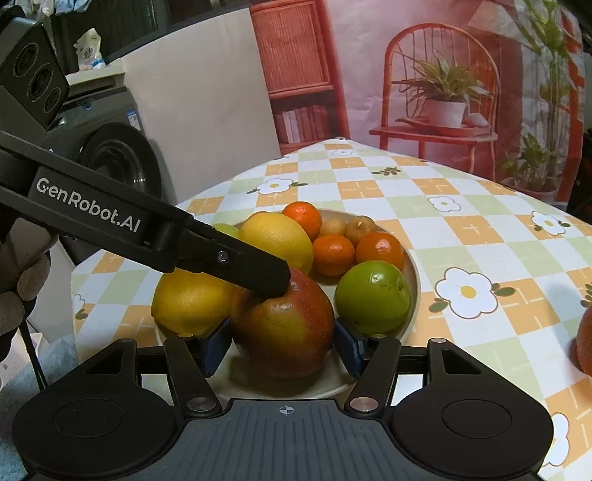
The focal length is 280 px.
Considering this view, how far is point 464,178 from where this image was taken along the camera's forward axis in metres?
0.337

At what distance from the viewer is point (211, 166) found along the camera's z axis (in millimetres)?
1150

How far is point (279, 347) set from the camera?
0.113 m

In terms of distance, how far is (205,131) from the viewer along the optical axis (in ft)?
3.443

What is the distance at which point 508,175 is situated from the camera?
699mm

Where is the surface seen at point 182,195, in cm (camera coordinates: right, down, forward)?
(-49.0, -30.6, 125.6)

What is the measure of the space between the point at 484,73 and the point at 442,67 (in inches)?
5.98

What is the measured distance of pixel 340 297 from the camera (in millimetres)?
157

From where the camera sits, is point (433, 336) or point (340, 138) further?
point (340, 138)

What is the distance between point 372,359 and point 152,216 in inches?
3.06

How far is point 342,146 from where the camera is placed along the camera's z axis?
51.0cm

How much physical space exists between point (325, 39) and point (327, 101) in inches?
7.30

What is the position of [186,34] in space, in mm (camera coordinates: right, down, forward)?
(-389, -895, 780)

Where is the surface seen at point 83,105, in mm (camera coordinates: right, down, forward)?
(-717, -549, 680)

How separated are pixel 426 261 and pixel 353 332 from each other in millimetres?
147

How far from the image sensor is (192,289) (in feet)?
0.533

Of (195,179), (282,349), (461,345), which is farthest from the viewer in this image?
(195,179)

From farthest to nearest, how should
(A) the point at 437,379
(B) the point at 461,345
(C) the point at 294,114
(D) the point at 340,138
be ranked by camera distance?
(C) the point at 294,114
(D) the point at 340,138
(B) the point at 461,345
(A) the point at 437,379

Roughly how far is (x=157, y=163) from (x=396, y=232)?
1.100 meters

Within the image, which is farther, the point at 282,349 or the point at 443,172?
the point at 443,172

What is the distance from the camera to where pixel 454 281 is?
19.4 centimetres

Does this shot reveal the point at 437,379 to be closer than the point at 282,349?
Yes

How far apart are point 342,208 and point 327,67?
21.56 inches
